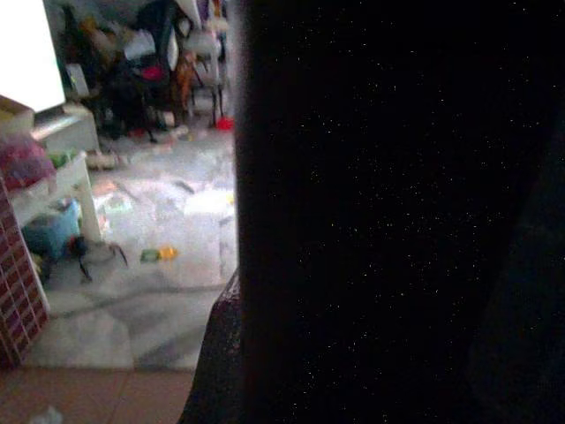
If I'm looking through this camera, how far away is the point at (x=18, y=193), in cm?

~103.4 cm

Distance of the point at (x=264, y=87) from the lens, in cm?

~7.0 cm

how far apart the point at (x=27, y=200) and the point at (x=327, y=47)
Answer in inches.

~49.2 in

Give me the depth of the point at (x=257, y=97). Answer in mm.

~70 mm

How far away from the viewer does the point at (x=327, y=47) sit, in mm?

~66 mm

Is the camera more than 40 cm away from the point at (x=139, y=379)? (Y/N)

Y

